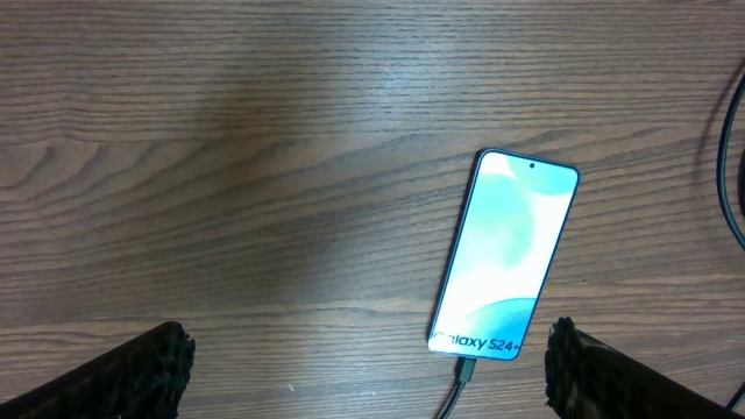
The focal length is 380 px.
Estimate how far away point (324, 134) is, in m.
0.248
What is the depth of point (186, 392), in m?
0.289
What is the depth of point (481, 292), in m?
0.281
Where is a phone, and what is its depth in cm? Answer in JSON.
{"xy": [520, 185], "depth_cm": 26.1}
